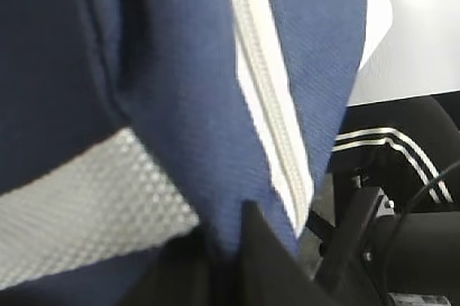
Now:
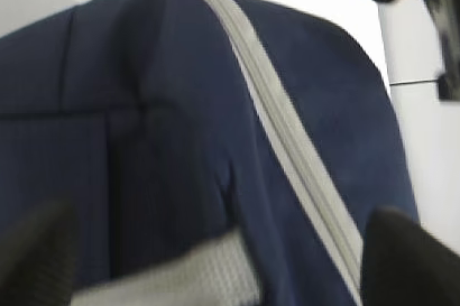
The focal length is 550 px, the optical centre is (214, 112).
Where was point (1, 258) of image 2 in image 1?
on the gripper
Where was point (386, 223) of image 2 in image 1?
on the gripper
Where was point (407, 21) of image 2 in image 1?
out of view
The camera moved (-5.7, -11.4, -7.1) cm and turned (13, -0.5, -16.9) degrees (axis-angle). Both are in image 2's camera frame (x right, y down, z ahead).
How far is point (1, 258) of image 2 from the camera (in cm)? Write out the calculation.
Match in image 1: it moves with the camera, so can't triangulate
Estimated depth: about 8.9 cm
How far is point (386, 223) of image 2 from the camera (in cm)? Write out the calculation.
Match in image 1: it moves with the camera, so can't triangulate
Estimated depth: about 10.4 cm
